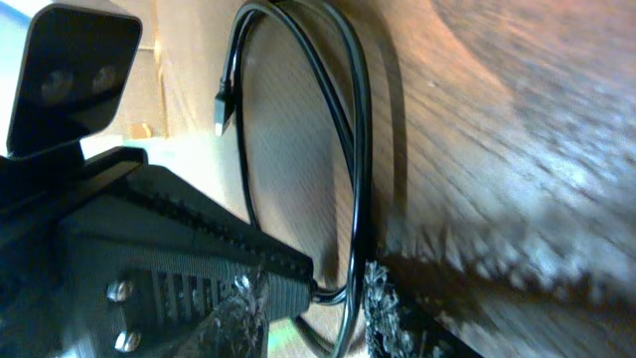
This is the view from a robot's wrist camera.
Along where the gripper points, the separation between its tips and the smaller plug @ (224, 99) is 11.1 cm.
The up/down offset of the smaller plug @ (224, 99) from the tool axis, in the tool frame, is 3.6 cm up.
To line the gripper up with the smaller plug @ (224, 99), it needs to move 5.2 cm left.
